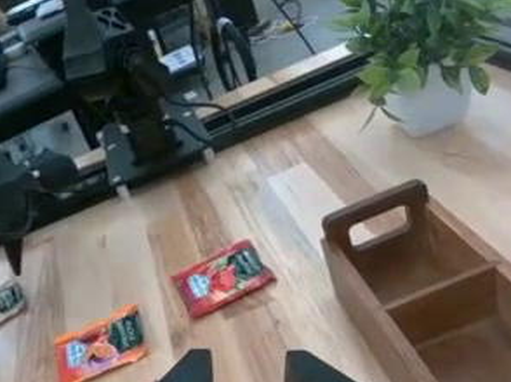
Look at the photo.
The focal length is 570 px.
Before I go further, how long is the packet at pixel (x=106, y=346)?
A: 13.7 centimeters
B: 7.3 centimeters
B
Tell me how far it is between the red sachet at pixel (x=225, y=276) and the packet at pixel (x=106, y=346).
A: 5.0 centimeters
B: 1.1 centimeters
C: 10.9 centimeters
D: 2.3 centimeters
C
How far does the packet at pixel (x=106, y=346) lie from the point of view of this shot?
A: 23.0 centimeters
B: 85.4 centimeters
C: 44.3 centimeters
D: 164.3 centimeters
C
